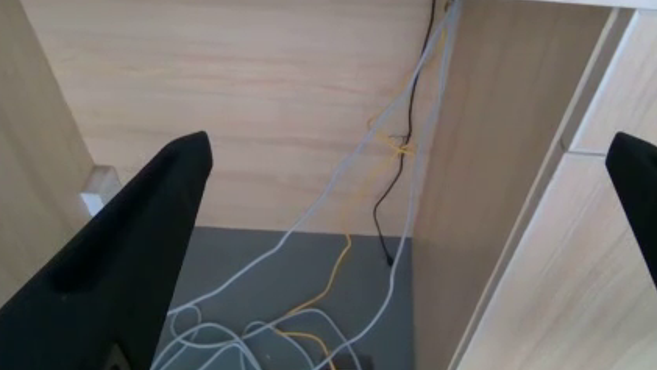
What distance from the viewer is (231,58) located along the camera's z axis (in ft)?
3.231

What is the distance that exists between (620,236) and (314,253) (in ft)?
2.902

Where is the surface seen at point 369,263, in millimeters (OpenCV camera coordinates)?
(103, 192, 1280)

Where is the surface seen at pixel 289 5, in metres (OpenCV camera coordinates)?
(-0.064, -0.304, 0.890)

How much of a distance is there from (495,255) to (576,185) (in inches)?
6.49

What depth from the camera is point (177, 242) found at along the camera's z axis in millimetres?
117

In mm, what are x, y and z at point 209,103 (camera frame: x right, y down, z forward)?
(-234, -162, 1070)

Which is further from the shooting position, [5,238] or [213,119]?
[213,119]

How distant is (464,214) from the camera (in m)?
0.757

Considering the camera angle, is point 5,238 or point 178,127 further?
point 178,127

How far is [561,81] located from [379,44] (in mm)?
526

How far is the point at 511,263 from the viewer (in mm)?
548

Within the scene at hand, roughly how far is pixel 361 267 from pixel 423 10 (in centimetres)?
65.0

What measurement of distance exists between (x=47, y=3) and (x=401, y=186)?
0.763m

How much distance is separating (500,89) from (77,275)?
58.6cm

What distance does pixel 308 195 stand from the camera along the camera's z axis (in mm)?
1246

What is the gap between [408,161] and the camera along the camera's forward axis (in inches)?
43.96

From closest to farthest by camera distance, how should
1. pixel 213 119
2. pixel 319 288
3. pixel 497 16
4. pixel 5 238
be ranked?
pixel 497 16 < pixel 5 238 < pixel 213 119 < pixel 319 288

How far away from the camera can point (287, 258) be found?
51.34 inches

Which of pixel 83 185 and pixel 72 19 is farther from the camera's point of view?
pixel 83 185

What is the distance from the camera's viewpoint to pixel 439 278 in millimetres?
911

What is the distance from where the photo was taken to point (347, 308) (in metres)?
1.218

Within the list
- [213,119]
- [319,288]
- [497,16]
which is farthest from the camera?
[319,288]
